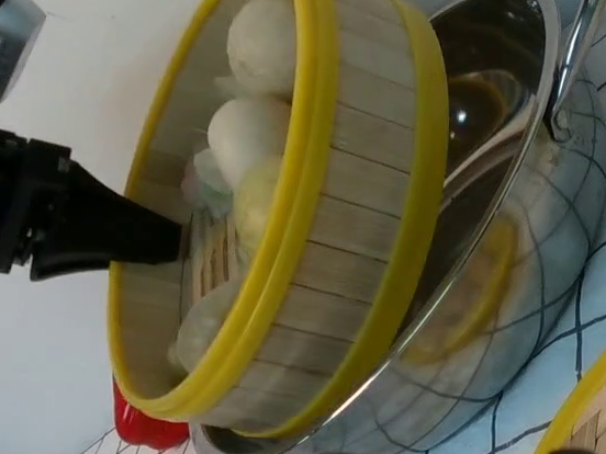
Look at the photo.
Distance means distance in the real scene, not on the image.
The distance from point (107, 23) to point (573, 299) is 36.5 centimeters.
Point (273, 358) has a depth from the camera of 38.7 centimeters.
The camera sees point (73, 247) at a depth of 53.6 centimeters.
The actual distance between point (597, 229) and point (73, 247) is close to 27.0 centimeters.
